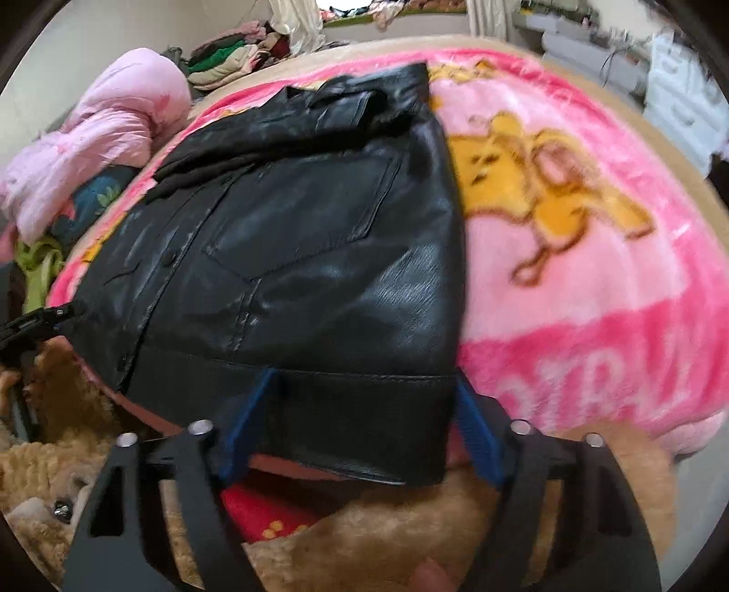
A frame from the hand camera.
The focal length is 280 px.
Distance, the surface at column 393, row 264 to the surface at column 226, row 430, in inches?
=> About 3.8 in apart.
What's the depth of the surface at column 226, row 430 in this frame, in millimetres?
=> About 71 mm from the camera.
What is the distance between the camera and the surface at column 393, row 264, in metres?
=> Around 0.126 m.
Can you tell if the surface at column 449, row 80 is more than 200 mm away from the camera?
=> yep
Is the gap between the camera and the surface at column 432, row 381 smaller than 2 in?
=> nope
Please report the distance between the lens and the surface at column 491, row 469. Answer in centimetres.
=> The camera is 6.0 cm from the surface at column 491, row 469.
